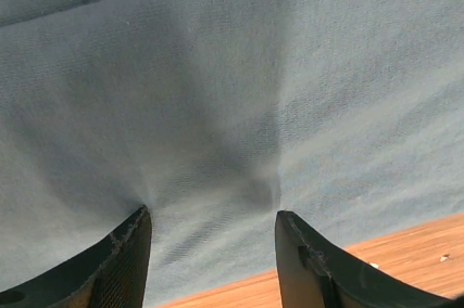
Q: How much reach is still needed along the approach axis to get level with the cloth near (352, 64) (millimetres)? Number only.
A: 20
Q: Looking at the image, does the cloth sit to the right of the end effector? Yes or no?
A: yes
